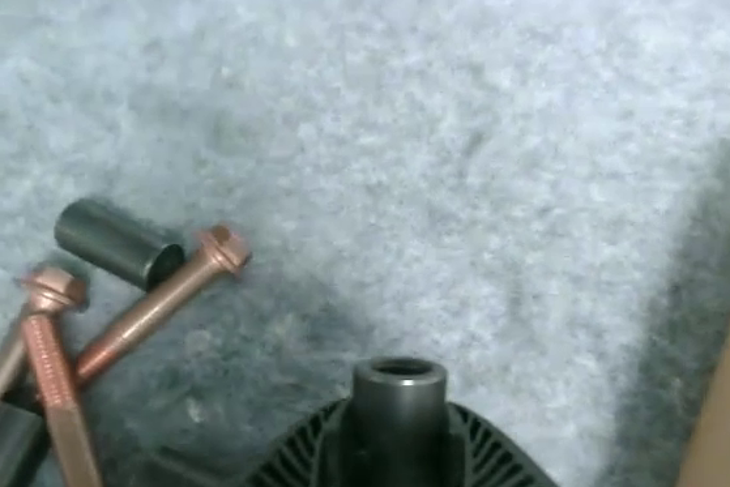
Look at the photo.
i need the depth for the loose sleeve near (111, 243)
Answer in inches. -> 7.0
open gripper how much for the loose sleeve near (111, 243) (inches)? -> 0.7
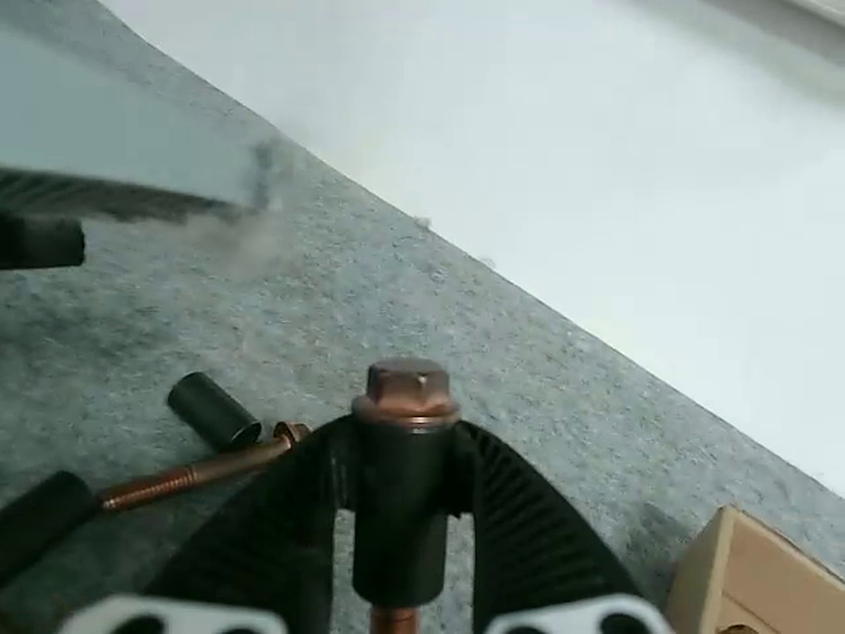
i need the depth for the loose bolt near (200, 468)
Answer in inches. -> 8.2
